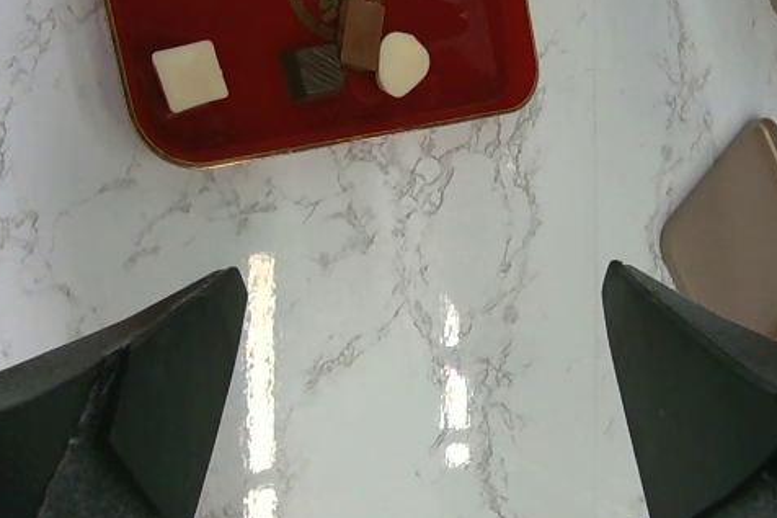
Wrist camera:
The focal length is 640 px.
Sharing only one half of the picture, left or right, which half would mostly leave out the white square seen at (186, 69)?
right
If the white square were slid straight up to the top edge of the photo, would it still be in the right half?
no
